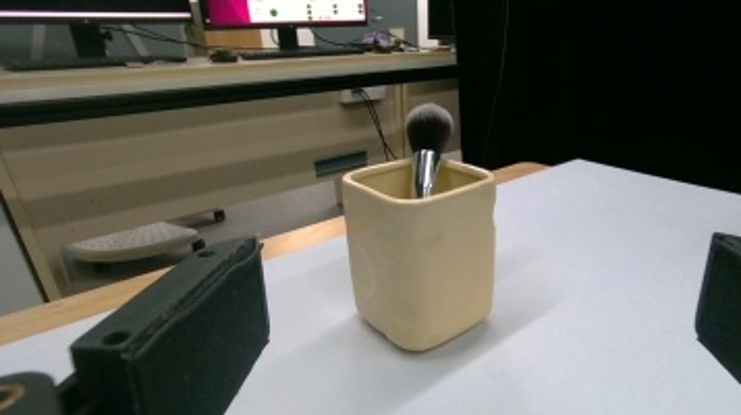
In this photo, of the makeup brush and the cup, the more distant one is the makeup brush.
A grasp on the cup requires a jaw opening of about 95 mm.
